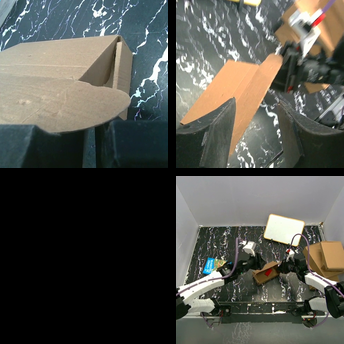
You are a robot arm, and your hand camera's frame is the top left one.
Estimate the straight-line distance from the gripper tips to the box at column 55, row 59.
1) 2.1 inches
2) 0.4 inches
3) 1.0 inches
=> 1
